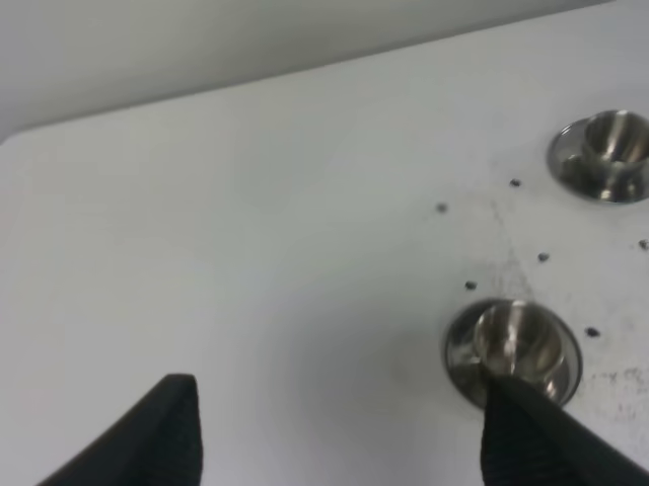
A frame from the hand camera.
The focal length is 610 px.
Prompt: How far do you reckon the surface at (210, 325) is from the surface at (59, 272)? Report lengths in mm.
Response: 152

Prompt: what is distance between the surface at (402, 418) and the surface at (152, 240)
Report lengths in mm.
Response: 265

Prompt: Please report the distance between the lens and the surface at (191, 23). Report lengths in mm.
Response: 609

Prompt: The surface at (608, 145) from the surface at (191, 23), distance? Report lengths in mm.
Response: 401

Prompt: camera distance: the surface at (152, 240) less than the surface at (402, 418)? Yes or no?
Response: No.

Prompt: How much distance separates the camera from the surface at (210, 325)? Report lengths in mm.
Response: 492

